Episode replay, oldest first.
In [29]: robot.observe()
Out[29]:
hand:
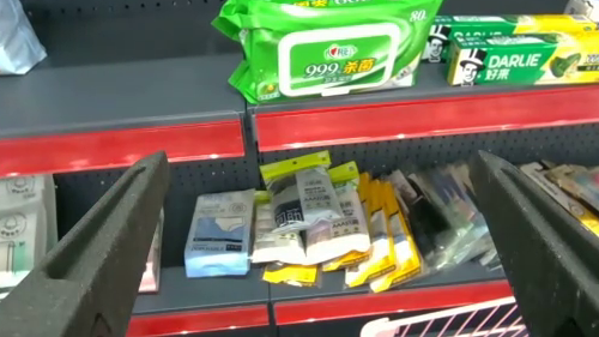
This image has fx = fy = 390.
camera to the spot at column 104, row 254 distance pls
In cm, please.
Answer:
Maybe 8.4 cm.
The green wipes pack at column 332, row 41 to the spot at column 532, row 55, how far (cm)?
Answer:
Estimated: 21.0 cm.
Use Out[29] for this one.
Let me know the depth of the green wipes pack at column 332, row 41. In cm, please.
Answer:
I'd say 35.3 cm.
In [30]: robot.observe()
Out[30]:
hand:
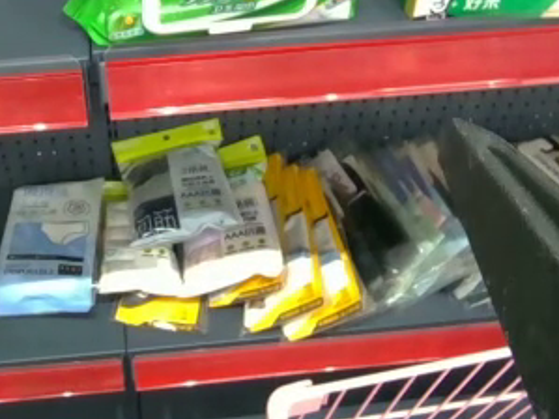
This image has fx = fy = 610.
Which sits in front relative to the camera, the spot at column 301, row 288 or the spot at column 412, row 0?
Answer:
Closer: the spot at column 412, row 0
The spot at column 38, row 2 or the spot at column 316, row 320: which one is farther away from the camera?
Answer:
The farther one is the spot at column 316, row 320.
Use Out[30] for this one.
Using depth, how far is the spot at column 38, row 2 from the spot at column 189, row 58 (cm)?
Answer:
Somewhere around 13.9 cm.
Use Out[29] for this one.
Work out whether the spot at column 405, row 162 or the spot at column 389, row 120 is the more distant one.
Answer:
The spot at column 405, row 162 is further away.
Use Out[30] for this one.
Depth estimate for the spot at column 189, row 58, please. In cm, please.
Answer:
39.3 cm or so.
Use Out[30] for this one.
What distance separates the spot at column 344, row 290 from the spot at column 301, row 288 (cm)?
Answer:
approx 4.6 cm
